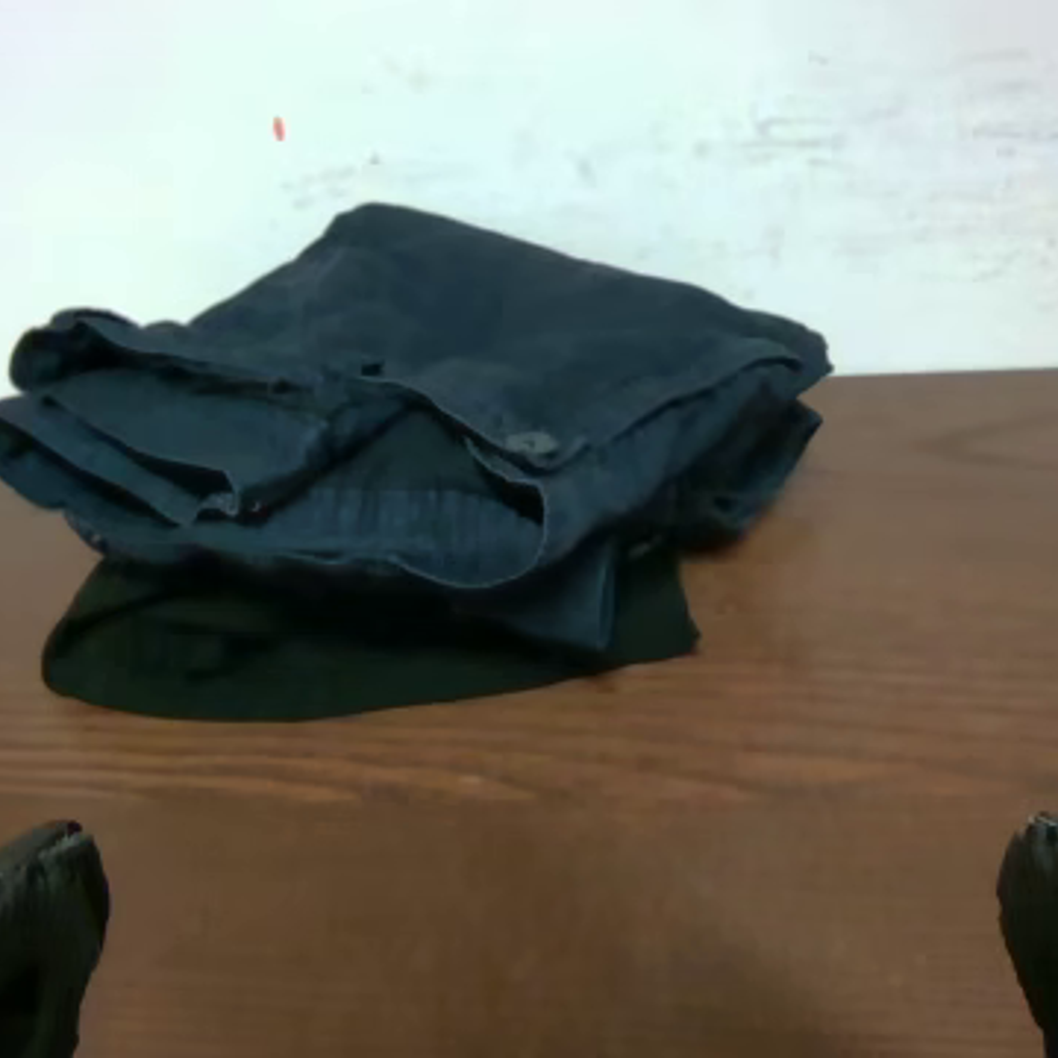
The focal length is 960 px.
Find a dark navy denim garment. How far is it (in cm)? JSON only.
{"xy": [213, 436], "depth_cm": 32.0}
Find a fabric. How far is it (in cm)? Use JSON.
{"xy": [186, 642], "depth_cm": 37.3}
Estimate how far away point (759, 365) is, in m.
0.386
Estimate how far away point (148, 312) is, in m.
0.607
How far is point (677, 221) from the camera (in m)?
0.558
